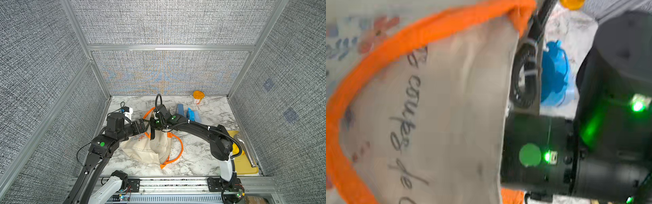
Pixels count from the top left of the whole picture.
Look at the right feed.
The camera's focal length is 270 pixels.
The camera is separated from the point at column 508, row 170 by 17.0 cm.
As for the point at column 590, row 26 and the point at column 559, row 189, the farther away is the point at column 590, row 26.
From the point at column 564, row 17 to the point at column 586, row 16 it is 12.8 cm.
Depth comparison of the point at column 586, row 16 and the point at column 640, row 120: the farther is the point at column 586, row 16.
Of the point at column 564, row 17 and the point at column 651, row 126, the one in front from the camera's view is the point at column 651, row 126.
